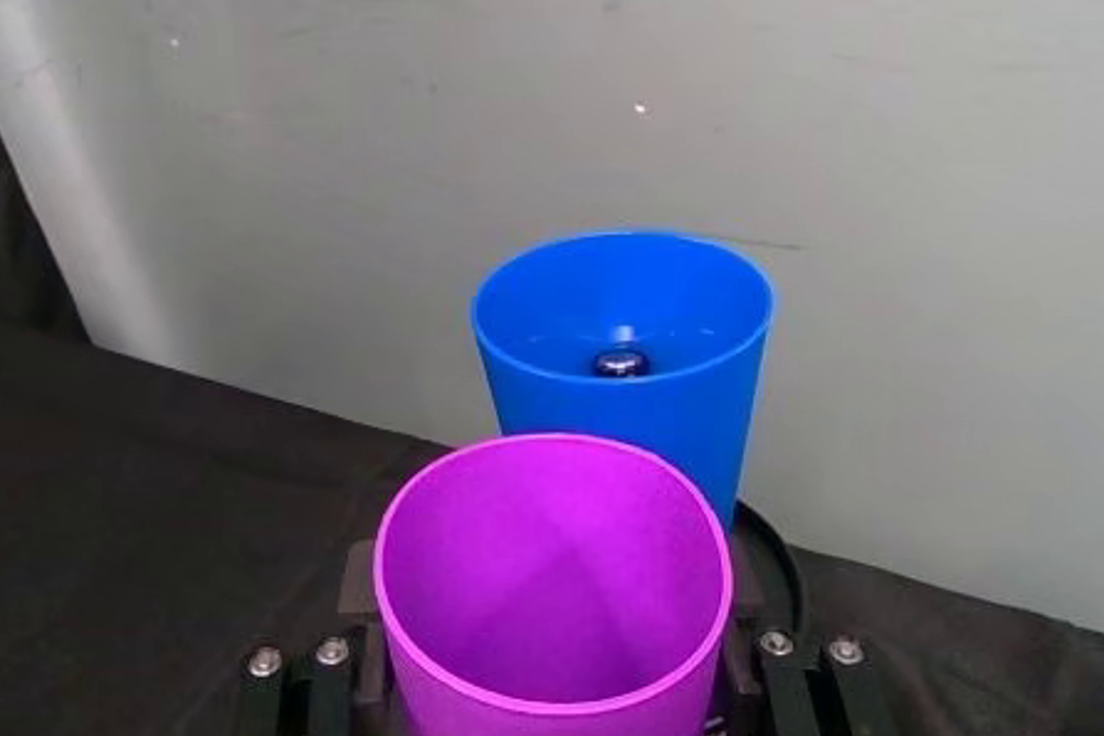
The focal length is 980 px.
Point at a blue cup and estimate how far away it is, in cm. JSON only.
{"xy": [628, 337], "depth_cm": 23.6}
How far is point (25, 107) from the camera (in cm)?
92.5
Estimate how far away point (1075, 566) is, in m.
0.669
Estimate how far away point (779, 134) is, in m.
0.603
